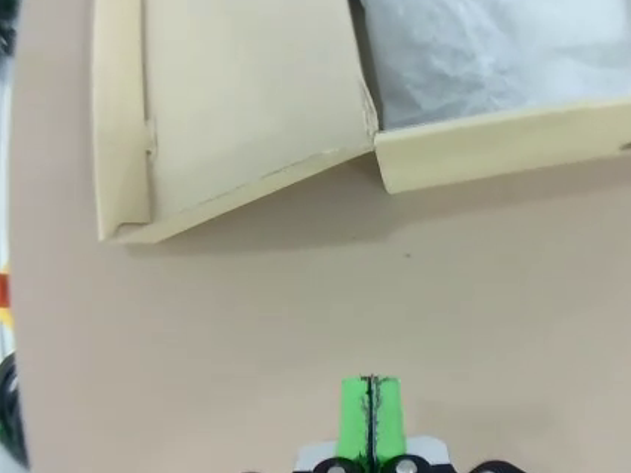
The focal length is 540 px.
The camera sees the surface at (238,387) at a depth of 37 centimetres.
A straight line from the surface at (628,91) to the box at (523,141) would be 7 centimetres long.
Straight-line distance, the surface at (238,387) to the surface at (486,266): 19 centimetres.
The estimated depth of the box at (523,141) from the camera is 28 centimetres.
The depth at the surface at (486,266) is 35 centimetres.
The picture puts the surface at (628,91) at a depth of 26 centimetres.
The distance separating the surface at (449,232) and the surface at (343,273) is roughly 8 centimetres.
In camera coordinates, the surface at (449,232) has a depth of 35 centimetres.
